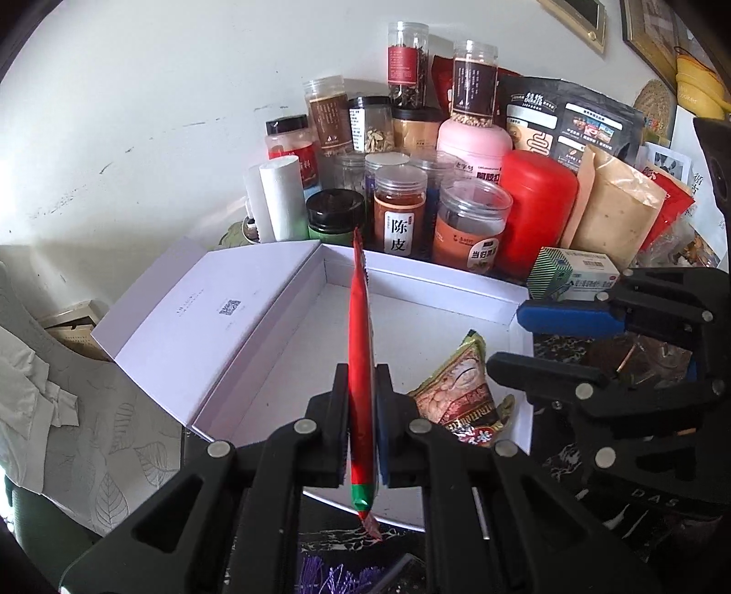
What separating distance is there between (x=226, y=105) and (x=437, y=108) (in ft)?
1.052

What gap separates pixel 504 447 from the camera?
0.064m

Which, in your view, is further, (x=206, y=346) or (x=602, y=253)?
(x=602, y=253)

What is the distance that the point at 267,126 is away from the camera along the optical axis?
32.4 centimetres

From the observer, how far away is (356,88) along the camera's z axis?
0.346 m

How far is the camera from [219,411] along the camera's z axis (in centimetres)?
18.4

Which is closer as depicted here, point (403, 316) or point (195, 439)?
point (195, 439)

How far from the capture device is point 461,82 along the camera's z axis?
0.261 metres

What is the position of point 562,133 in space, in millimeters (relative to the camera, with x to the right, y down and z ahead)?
(275, -222, 264)

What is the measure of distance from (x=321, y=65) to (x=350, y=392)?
0.432 metres

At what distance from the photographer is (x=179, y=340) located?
0.231 meters

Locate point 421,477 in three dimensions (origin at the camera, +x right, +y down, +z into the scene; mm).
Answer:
(17, 51, 65)

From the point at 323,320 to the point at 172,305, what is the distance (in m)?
0.199

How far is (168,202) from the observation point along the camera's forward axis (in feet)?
1.284

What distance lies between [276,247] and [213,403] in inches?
7.77

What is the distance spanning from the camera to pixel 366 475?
81 mm

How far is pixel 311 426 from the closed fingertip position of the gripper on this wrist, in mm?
55

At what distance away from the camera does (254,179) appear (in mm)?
294

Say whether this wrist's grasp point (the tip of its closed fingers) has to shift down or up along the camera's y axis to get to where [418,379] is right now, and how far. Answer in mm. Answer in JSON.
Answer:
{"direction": "down", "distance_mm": 42}

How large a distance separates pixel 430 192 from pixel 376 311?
0.153 m

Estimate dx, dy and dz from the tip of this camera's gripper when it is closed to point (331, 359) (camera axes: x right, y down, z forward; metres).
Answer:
(-0.028, 0.026, 0.129)

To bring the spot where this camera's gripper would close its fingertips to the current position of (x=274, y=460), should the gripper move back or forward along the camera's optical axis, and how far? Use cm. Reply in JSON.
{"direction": "back", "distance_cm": 6.8}

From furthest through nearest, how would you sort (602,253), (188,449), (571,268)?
(602,253) > (571,268) > (188,449)

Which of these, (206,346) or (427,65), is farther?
(427,65)

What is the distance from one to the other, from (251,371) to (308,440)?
168 mm

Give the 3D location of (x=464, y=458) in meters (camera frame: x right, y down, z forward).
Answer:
(0.030, 0.047, 0.067)

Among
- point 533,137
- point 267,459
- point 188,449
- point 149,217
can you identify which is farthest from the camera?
point 149,217
